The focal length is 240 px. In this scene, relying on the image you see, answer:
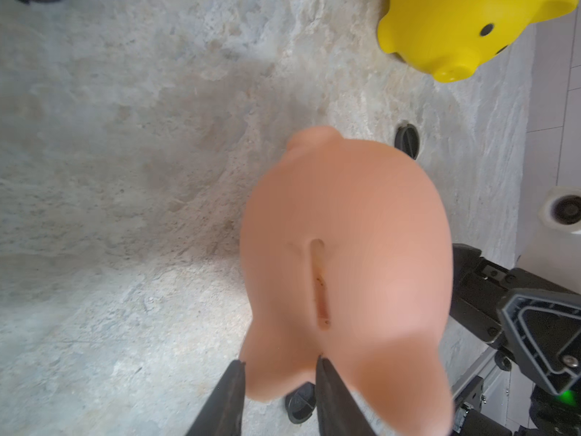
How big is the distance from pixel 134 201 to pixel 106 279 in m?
0.04

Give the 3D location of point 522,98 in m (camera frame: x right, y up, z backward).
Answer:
(0.436, 0.210, -0.484)

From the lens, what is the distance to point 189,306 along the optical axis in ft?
0.47

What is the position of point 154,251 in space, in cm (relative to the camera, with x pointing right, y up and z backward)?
(-7.5, -1.7, -13.0)

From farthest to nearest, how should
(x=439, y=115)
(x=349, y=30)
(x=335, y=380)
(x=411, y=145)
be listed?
(x=439, y=115)
(x=411, y=145)
(x=349, y=30)
(x=335, y=380)

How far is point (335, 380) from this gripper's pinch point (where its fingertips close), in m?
0.03

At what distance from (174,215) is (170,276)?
0.03 metres

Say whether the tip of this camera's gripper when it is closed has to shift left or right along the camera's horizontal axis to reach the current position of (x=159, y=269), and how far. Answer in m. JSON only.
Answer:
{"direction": "left", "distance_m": 0.070}

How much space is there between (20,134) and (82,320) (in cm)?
8.1

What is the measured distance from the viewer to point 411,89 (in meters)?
0.26

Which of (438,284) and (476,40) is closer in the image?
(438,284)

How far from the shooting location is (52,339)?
10.7 cm

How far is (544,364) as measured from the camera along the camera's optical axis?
0.16m

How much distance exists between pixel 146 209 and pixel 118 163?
24 mm

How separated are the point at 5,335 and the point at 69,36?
12.4 cm

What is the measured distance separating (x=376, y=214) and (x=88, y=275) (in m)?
0.14

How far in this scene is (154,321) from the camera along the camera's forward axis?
0.430 ft

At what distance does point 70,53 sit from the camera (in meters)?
0.11

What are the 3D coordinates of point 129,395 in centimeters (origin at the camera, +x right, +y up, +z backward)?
(-8.8, -9.1, -12.6)

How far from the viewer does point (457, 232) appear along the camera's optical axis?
1.193 feet

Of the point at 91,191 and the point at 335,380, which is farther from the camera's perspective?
the point at 91,191

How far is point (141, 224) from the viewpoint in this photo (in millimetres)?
126

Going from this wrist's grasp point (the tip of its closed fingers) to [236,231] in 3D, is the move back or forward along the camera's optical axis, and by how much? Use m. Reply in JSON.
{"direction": "forward", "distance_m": 0.065}

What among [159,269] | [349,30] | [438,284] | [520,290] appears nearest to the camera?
[438,284]

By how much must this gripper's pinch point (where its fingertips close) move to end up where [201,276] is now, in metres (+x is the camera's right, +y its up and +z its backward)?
(-0.051, 0.021, -0.053)

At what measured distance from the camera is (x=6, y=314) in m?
0.10

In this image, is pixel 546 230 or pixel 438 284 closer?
pixel 438 284
